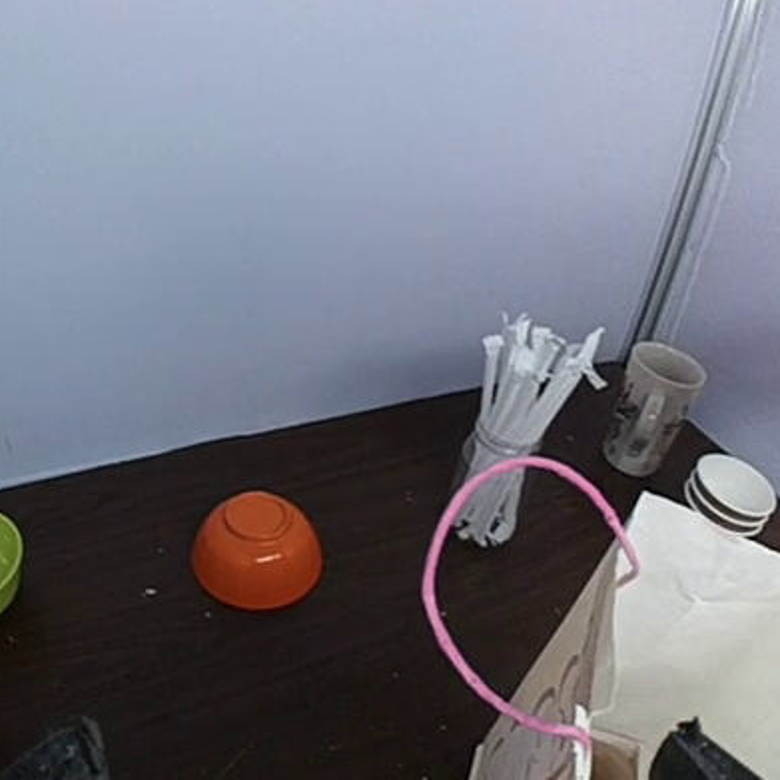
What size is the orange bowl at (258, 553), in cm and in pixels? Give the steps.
Physical size ≈ 10.6 cm
Opposite edges: (199, 582), (310, 526)
Size in the image = √((310 − 199)² + (582 − 526)²) = 124 px
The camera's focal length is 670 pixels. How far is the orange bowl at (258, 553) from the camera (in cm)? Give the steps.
Distance = focal length × physical size ÷ size in the image = 670 × 10.6 ÷ 124 = 57.3 cm
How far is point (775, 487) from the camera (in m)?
0.832
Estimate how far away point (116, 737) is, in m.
0.430
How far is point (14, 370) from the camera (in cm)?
56.8
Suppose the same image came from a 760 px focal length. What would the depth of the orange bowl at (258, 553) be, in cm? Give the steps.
Distance = focal length × physical size ÷ size in the image = 760 × 10.6 ÷ 124 = 65.0 cm
